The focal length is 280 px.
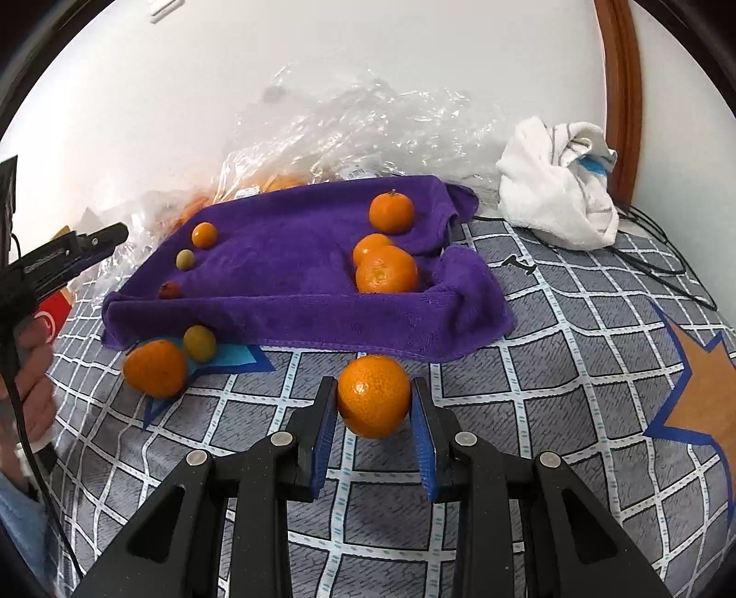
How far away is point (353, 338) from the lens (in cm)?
16.6

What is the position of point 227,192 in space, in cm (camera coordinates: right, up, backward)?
(-23.7, 19.7, -38.7)

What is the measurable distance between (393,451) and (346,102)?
445 millimetres

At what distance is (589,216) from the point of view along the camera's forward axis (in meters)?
0.190

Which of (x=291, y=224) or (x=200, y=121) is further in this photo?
(x=200, y=121)

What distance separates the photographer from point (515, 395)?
13.1 cm

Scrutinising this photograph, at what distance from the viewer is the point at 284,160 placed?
0.379 m

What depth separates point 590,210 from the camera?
193mm

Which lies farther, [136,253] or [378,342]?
[136,253]

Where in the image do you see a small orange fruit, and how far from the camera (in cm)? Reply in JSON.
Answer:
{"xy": [204, 235], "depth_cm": 29.5}

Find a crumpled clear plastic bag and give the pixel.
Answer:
(350, 134)

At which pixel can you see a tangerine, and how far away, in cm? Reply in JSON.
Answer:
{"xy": [374, 396], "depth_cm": 10.2}

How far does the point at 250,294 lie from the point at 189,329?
0.208 ft

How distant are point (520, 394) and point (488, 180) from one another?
30.1 centimetres

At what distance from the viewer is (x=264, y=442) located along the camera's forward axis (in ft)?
0.239

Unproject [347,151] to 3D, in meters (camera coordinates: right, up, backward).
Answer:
(-0.035, 0.228, -0.350)

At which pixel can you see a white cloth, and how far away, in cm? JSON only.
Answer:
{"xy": [559, 184], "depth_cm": 18.7}

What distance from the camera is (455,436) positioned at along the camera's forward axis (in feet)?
0.254

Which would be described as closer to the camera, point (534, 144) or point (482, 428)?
point (482, 428)

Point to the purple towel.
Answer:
[295, 295]

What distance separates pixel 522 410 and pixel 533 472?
0.230 ft

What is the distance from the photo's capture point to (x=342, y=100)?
1.117ft

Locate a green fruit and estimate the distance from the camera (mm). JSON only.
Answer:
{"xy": [199, 343], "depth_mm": 172}
